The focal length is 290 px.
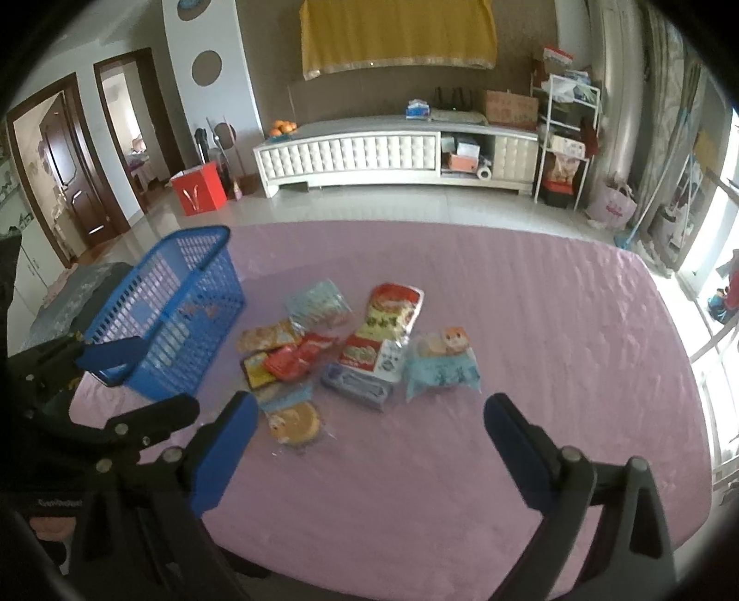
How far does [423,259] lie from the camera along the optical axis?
459mm

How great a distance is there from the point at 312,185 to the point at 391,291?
157.4 centimetres

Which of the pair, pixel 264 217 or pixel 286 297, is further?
pixel 264 217

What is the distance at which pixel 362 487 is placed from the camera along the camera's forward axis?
244 millimetres

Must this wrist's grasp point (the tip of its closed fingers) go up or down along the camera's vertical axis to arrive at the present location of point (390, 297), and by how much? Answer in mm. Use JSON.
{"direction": "up", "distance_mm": 60}

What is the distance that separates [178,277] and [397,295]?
39.0 centimetres

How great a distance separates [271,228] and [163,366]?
41.2 centimetres

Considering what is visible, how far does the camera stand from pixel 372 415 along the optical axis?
0.972 feet

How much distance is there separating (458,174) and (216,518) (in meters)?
1.800

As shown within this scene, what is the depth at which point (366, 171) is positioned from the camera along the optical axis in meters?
1.558

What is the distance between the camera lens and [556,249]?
0.447 m

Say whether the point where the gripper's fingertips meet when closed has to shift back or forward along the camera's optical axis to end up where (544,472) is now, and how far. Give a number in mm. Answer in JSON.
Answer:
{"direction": "back", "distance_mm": 69}

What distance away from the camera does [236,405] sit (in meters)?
0.095

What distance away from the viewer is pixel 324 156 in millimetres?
1519

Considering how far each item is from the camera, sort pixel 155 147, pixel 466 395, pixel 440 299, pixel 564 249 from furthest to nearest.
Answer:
pixel 155 147 → pixel 564 249 → pixel 440 299 → pixel 466 395

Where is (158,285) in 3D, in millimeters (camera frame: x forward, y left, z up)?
(384, 365, 51)

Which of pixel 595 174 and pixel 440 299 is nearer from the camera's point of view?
pixel 440 299

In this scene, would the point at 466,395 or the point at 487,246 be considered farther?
the point at 487,246

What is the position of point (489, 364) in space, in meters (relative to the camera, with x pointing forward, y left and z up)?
(0.320, -0.146, -0.061)

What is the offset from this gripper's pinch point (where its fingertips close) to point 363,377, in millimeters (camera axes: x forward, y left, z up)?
(183, 9, -34)

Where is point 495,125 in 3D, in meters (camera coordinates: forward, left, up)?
(1.215, -0.702, 1.063)

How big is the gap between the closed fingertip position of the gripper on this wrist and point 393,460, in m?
0.174

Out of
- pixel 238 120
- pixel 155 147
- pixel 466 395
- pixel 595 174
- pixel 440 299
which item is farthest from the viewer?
pixel 155 147

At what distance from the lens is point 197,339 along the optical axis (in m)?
0.324

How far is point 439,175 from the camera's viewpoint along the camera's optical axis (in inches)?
59.34

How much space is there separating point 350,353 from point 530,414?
0.751ft

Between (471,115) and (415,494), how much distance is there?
1731 mm
